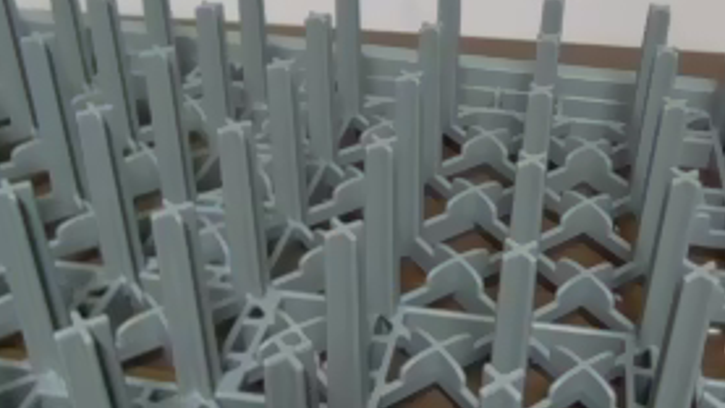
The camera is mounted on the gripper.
As seen in the photo, which lies farther from the camera: the surface at (77, 255) or the surface at (577, 281)?
The surface at (77, 255).

i need the depth for the surface at (522, 215)
Use cm. No need to be exact.
34 centimetres.

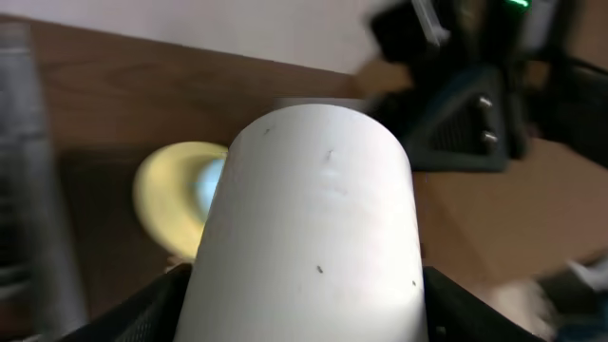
As seen in the photo, which lies farther from the camera: the surface at (294, 284) or the surface at (576, 298)?
The surface at (576, 298).

i need the depth for the surface at (12, 226)
Use cm. No need to be exact.
27 centimetres.

